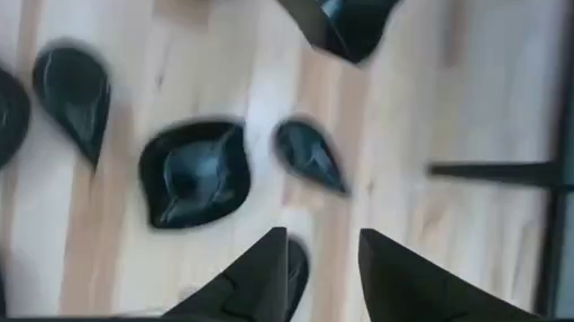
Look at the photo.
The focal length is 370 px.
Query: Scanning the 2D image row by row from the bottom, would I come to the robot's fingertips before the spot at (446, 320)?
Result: No
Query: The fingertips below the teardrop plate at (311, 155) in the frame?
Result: Yes
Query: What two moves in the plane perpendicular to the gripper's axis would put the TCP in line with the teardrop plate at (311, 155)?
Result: 9 mm to the right, 45 mm down
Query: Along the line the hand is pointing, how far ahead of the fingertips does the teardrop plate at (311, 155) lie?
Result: Around 238 mm
